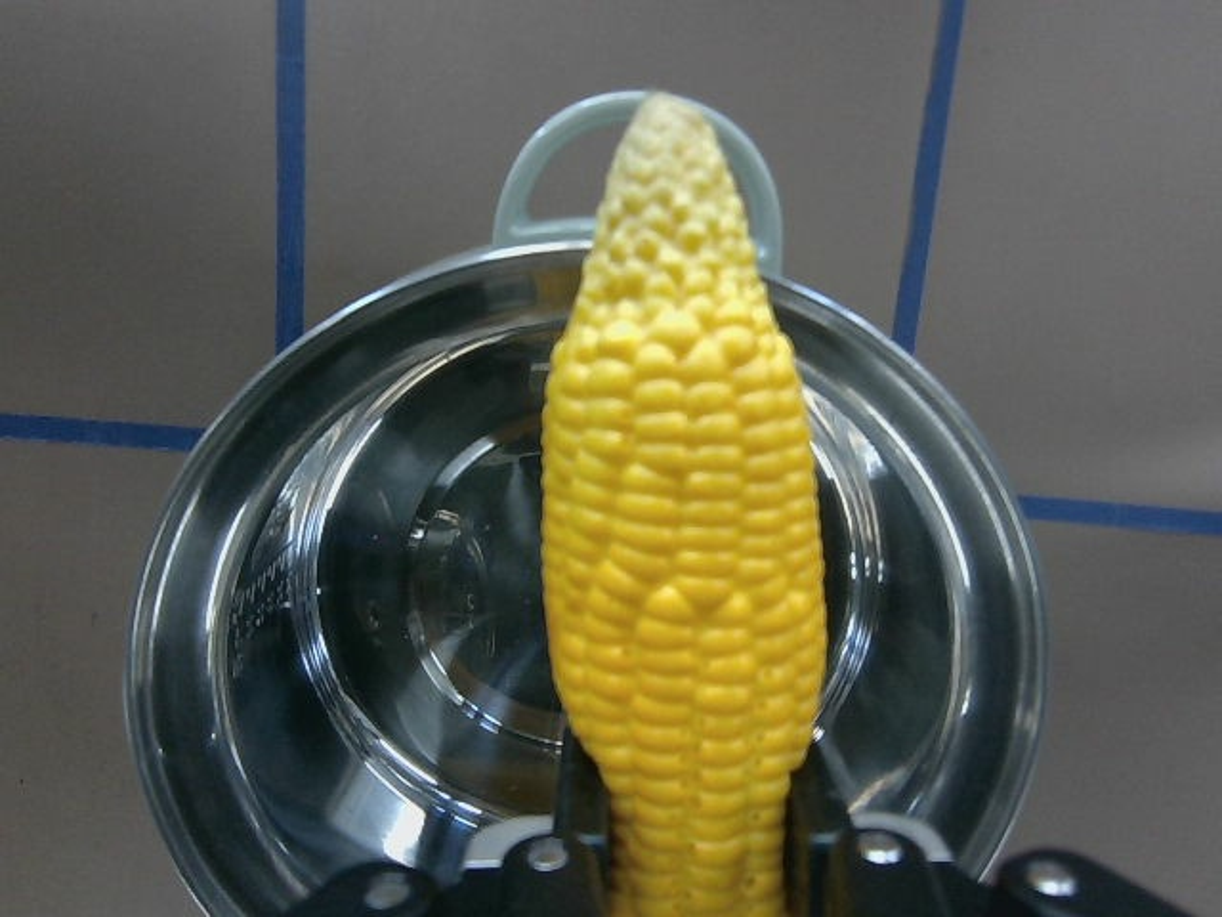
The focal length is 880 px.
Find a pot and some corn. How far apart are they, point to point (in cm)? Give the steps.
Pot: pixel (340, 696), depth ≈ 30.5 cm
Corn: pixel (680, 511), depth ≈ 13.0 cm
Offset across the image ≈ 12.9 cm
Depth offset = 30.5 − 13.0 = 17.5 cm
Total distance = √(offset across the image² + depth offset²) = √(12.9² + 17.5²) = 21.7 cm
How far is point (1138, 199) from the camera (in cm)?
34.9
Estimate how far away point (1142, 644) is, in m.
0.389
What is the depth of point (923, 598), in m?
0.269
